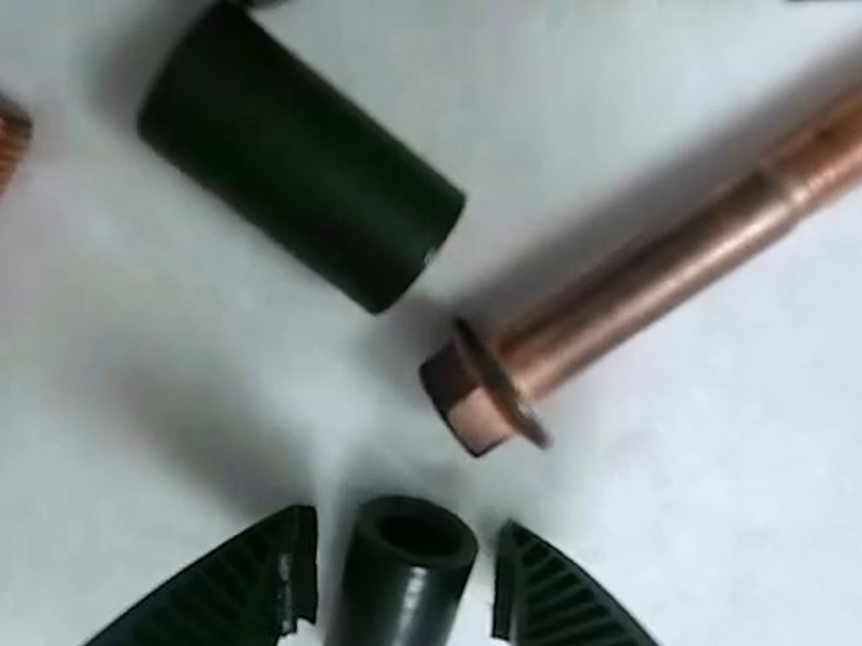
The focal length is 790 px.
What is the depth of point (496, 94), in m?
0.098
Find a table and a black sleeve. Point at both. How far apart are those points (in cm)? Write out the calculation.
Table: at (771, 583), depth ≈ 12.5 cm
Black sleeve: at (393, 623), depth ≈ 11.8 cm
Offset in the image plane ≈ 6.0 cm
Depth offset = 12.5 - 11.8 = 0.7 cm
Total distance = sqrt(offset in the image plane^2 + depth offset^2) = sqrt(6.0^2 + 0.7^2) = 6.0 cm
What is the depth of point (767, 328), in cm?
10.8
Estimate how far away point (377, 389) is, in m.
0.116
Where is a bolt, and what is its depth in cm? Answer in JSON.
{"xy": [630, 291], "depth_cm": 10.0}
